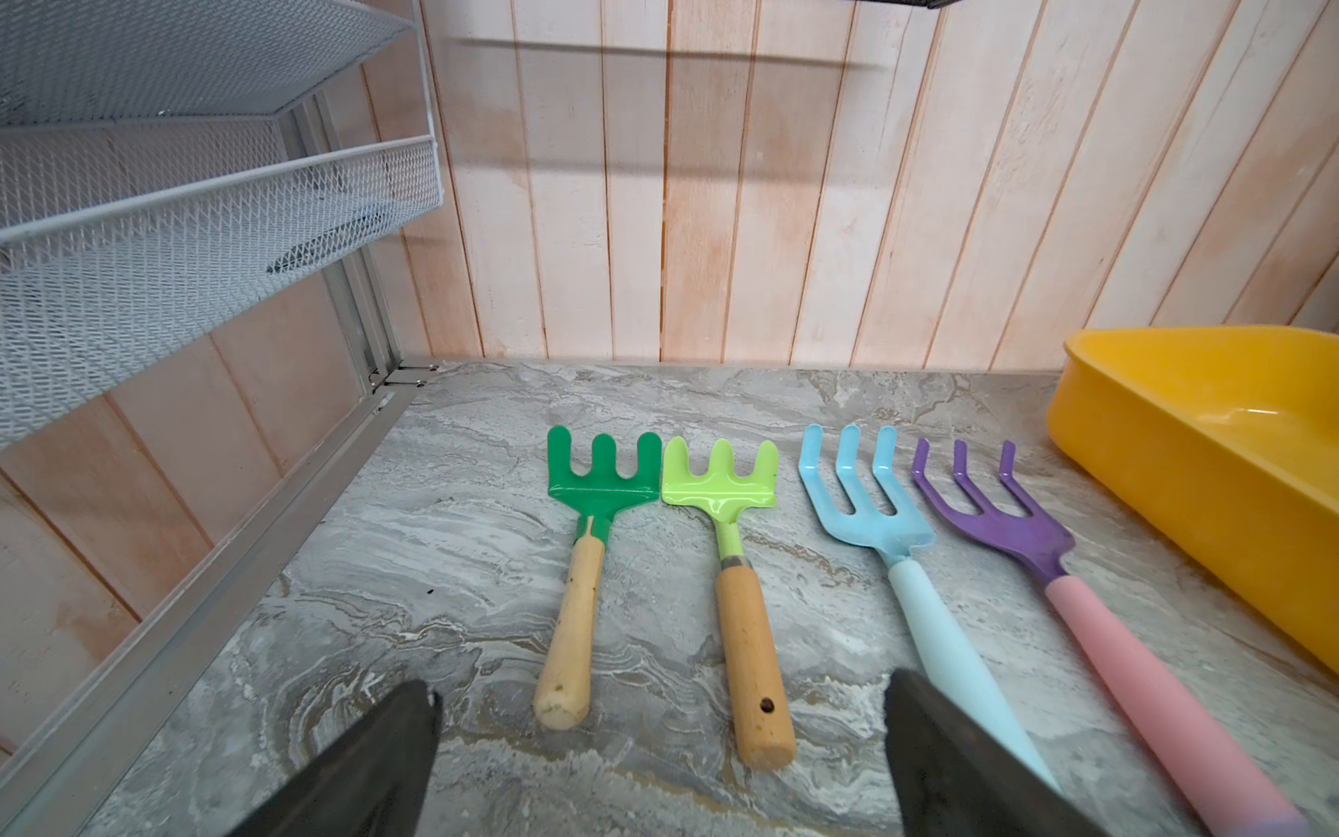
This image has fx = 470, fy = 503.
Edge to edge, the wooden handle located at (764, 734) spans 0.022 m.
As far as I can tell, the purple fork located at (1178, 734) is 0.181 m from the camera.
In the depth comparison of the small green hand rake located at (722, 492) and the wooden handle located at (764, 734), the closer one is the wooden handle.
